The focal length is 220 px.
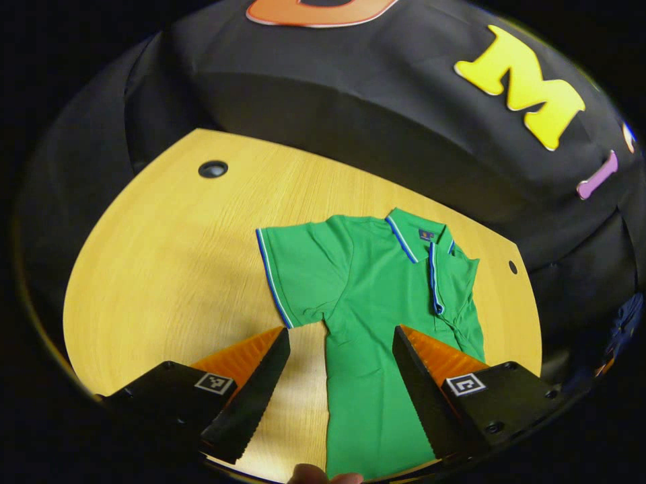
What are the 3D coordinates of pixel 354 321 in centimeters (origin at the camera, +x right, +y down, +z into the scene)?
(3.7, 11.2, 24.7)

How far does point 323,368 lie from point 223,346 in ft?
0.370

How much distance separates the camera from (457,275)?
13.57 inches

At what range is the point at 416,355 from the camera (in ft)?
0.320

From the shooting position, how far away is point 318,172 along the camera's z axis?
16.12 inches

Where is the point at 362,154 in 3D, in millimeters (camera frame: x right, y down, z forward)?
(81, -215, 425)

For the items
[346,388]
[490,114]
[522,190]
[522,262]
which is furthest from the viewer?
[522,262]

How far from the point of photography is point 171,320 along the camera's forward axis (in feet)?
0.592

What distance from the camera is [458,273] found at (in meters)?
0.348

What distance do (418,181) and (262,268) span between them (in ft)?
1.358

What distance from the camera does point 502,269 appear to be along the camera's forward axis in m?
0.429

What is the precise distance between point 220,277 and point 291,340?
4.57 inches

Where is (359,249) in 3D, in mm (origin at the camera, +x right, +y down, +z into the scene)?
(54, 13, 318)

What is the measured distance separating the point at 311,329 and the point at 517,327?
501 mm

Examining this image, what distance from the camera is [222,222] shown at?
278 millimetres

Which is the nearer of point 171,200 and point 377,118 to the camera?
point 171,200

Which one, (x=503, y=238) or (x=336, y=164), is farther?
(x=503, y=238)

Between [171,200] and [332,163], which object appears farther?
[332,163]

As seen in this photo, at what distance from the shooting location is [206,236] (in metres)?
0.257

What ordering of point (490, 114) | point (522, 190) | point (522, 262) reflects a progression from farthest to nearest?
point (522, 262), point (522, 190), point (490, 114)

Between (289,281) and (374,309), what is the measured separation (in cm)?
11.8

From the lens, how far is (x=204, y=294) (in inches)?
8.46

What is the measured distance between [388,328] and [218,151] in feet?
1.515
